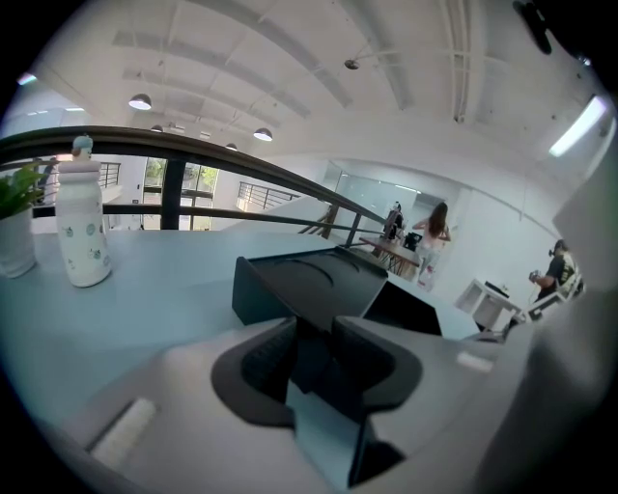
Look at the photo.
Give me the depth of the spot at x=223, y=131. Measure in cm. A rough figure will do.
~453 centimeters

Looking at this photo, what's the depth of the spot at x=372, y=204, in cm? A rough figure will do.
~478 centimeters

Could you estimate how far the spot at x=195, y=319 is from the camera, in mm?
~151 millimeters

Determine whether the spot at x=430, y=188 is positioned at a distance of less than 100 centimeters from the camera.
no

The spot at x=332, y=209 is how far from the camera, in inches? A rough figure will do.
~135 inches

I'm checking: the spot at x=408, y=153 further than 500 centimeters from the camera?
no

